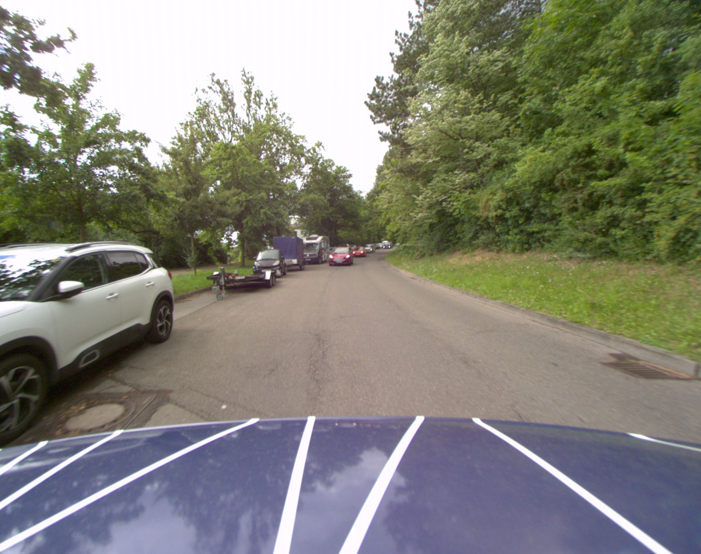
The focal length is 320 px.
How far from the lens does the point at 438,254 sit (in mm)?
19051

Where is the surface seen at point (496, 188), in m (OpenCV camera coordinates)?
(5.57, -3.53, 13.25)

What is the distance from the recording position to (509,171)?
1245 cm

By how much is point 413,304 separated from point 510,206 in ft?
22.1

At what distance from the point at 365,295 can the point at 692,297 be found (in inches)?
250

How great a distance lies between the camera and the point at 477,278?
10777 millimetres

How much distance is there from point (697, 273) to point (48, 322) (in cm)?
939

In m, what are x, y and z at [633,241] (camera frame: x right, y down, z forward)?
(6.15, -0.82, 7.94)

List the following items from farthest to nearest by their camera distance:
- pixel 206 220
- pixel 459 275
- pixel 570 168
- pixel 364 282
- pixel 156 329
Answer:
pixel 206 220
pixel 364 282
pixel 459 275
pixel 570 168
pixel 156 329

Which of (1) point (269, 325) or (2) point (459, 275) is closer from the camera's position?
(1) point (269, 325)

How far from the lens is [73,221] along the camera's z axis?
7937 millimetres

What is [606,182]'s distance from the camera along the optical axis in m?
7.74

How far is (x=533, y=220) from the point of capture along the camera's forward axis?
11.7 m

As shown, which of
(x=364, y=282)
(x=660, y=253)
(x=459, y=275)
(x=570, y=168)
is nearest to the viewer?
(x=660, y=253)

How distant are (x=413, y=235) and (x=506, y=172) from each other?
1338 cm

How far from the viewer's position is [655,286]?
629 cm

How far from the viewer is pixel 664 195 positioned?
22.2 ft

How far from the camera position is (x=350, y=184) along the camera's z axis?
156 feet

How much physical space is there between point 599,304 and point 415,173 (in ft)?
54.6

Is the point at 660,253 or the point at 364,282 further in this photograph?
the point at 364,282

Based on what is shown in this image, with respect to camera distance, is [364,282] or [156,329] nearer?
[156,329]

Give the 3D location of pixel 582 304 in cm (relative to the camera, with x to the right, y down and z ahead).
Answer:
(407, 47, 637)

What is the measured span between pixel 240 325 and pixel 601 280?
7.67 meters
